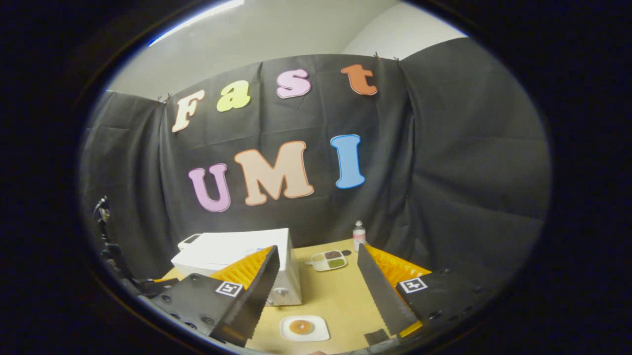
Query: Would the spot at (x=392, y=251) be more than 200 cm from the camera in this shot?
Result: no
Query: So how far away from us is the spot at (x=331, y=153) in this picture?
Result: 79 cm
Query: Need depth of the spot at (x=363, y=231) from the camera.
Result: 69 cm
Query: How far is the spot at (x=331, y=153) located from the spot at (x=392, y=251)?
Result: 84 cm
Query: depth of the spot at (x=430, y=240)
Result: 67 cm
